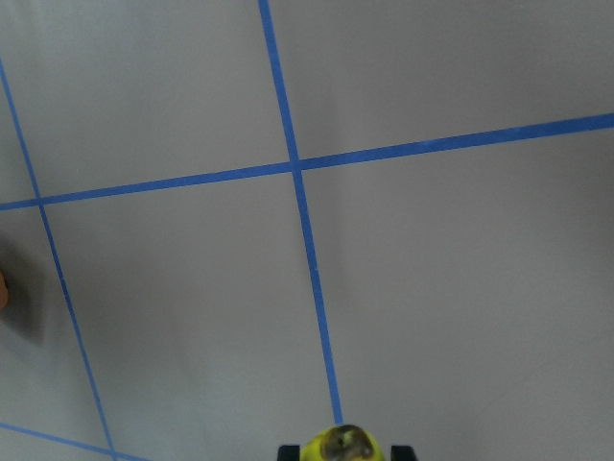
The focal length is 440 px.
Input: Report the depth value at the surface at (242, 178).
(A) 9.8 inches (B) 32.4 inches (C) 17.9 inches (D) 58.8 inches
Output: C
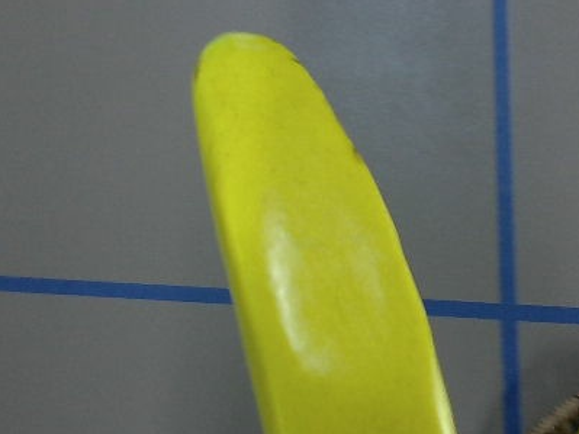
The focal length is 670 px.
Input: Report the depth value at the surface at (510, 158).
(A) 16.9 inches (B) 31.3 inches
Output: A
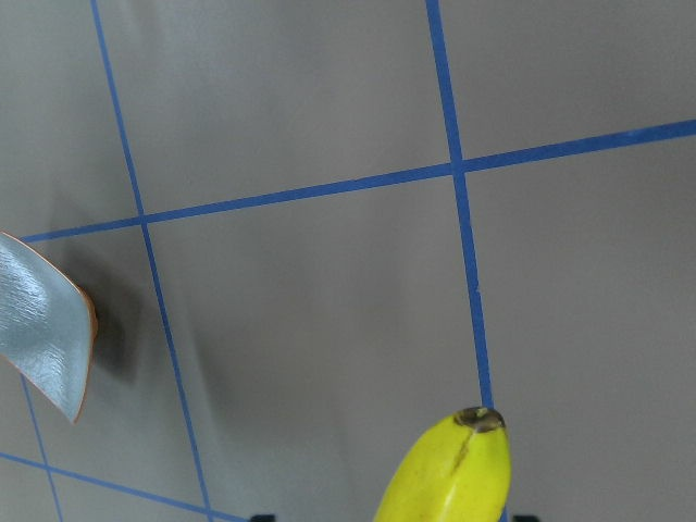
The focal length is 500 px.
Input: Report the depth value at the surface at (244, 46).
(A) 19.3 inches (B) 36.8 inches
Output: A
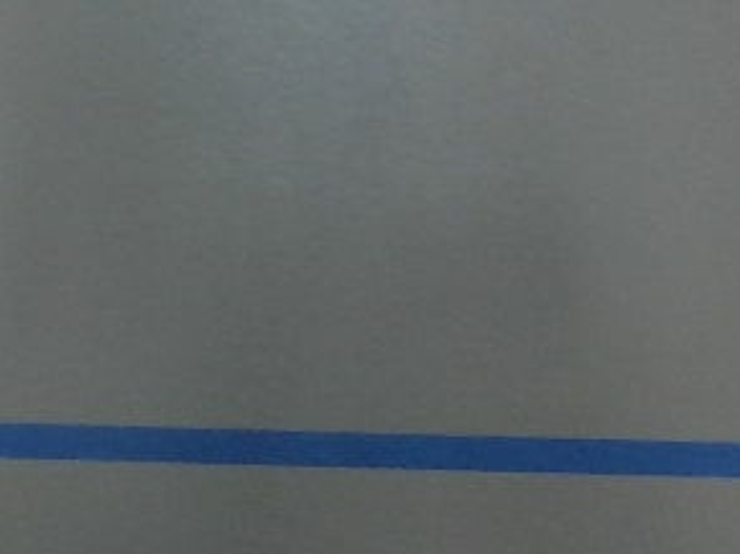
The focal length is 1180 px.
Input: Report the depth value at the surface at (90, 151).
(A) 6.7 inches (B) 3.1 inches (C) 14.2 inches
Output: C
